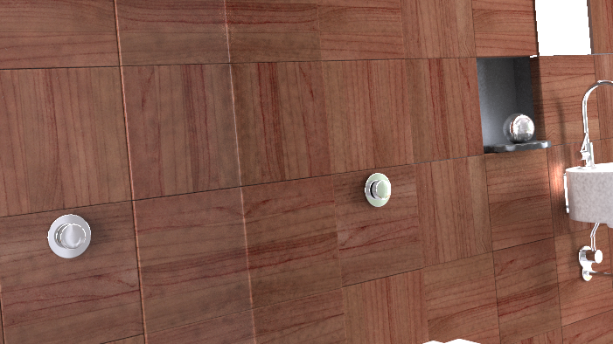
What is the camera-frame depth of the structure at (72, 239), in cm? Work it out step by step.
Opposite edges: (69, 214), (69, 258)
True size across the line of sight: about 9.9 cm
Size in the image = 258 - 214 = 44 px
Focal length: about 780 px
Distance = focal length * true size / size in the image = 780 * 9.9 / 44 = 175.5 cm
